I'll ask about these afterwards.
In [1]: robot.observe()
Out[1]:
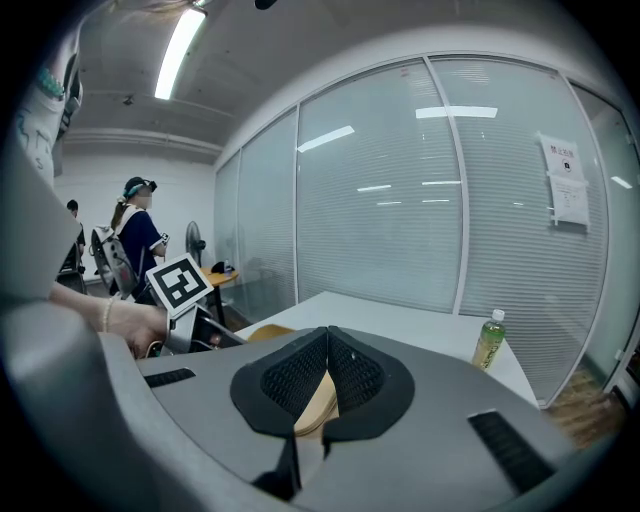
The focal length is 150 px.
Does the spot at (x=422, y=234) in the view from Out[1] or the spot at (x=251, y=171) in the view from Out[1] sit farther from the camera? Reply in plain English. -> My answer is the spot at (x=251, y=171) in the view from Out[1].
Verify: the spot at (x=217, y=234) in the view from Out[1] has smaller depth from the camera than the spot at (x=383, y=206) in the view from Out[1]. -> nope
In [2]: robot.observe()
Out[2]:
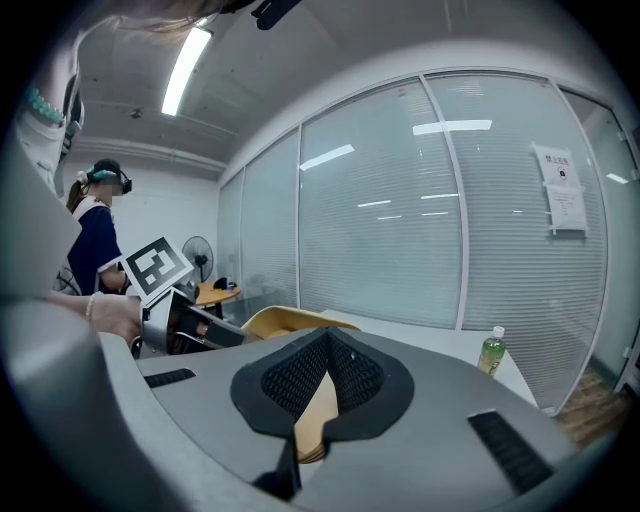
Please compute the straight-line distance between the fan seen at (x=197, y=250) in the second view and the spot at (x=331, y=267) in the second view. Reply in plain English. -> Roughly 233.2 cm in a straight line.
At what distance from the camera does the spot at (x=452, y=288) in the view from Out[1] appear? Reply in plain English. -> Roughly 60.2 cm.
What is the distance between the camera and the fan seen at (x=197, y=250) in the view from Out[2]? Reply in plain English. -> Looks like 200.9 cm.
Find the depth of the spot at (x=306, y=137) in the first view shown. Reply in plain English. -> Close to 102.9 cm.
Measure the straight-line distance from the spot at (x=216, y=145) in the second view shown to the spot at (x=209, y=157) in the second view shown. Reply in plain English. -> roughly 31.5 cm
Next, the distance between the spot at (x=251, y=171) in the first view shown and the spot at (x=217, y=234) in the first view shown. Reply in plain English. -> 130.8 cm or so.
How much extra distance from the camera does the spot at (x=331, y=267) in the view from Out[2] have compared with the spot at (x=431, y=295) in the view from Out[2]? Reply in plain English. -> It's 34.4 cm farther away.
